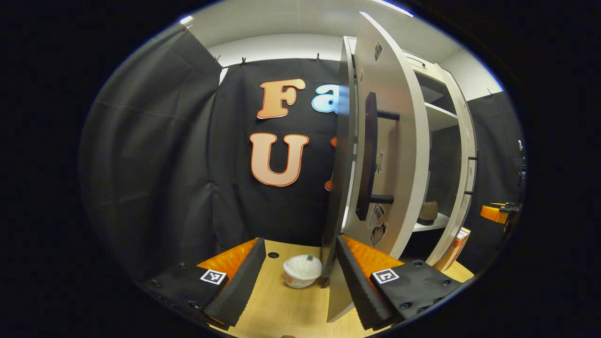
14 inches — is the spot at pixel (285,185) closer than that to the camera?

no

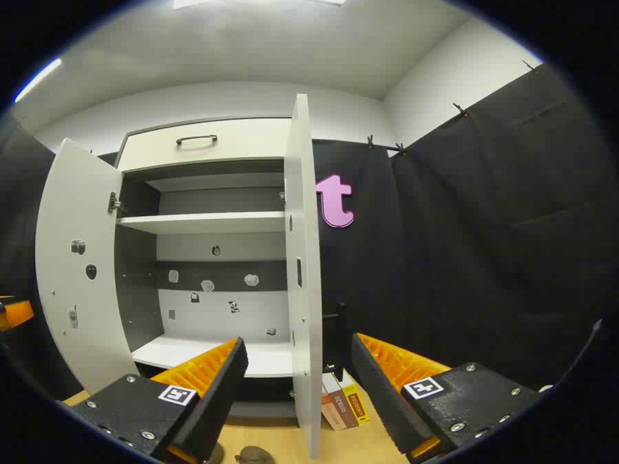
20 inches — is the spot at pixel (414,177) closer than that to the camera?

no

